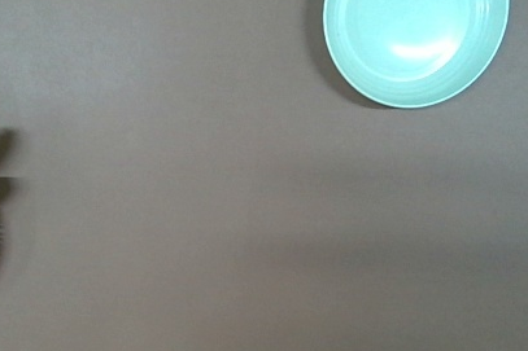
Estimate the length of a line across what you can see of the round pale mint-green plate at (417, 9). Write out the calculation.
Actual size: about 20.0 cm
Edges: (322, 10), (509, 10)
Size in the image = 509 - 322 = 187 px
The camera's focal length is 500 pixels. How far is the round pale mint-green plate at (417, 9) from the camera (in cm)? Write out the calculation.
Depth = focal length * actual size / size in the image = 500 * 20.0 / 187 = 53.5 cm
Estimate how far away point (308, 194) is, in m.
0.599
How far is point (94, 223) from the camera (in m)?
0.608
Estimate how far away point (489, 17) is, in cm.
54.1
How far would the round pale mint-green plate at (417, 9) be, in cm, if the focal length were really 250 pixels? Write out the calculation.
Depth = focal length * actual size / size in the image = 250 * 20.0 / 187 = 26.7 cm
